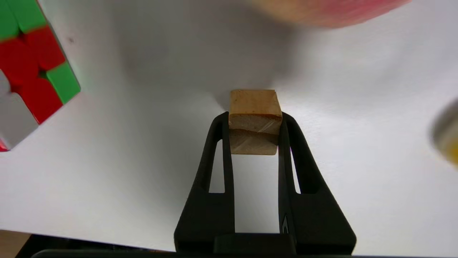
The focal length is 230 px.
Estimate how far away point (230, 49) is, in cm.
13.4
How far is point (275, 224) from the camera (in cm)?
21.9
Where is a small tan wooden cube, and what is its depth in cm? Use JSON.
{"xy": [255, 112], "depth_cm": 11.8}
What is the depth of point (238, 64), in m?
0.139
